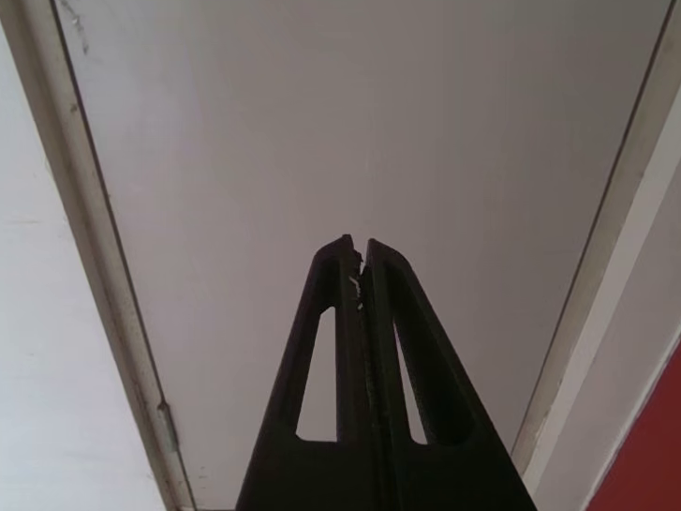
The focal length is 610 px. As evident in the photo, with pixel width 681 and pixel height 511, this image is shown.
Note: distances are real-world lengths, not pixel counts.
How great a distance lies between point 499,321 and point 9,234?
1.826 feet

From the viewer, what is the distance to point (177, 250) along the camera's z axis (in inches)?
25.62

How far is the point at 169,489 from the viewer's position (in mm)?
927

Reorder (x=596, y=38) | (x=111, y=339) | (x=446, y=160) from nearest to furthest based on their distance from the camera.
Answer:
1. (x=596, y=38)
2. (x=446, y=160)
3. (x=111, y=339)

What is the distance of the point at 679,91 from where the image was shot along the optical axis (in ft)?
1.845

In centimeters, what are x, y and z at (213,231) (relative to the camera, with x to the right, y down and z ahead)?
(-13.5, -2.6, 63.8)

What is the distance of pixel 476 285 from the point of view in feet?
2.315

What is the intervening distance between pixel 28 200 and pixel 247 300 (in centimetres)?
25.6

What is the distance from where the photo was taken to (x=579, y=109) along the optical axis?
0.579 metres

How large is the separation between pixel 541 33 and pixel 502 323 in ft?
1.129

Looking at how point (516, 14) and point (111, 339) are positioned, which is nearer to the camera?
point (516, 14)

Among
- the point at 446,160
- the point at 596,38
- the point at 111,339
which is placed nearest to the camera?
the point at 596,38

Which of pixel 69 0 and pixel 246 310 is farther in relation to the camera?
pixel 246 310

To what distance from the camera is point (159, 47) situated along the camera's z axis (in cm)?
51.7

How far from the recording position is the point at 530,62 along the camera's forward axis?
0.548 meters

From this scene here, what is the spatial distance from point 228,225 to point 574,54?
362 millimetres

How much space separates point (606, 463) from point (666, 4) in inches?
24.44

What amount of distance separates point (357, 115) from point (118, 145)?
0.745ft

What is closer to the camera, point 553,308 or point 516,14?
point 516,14

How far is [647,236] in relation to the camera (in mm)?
629

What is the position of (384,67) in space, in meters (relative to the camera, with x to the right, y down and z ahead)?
(0.038, -0.164, 0.542)

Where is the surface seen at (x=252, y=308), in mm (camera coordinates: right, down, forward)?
(-105, 62, 710)

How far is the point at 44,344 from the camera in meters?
0.690
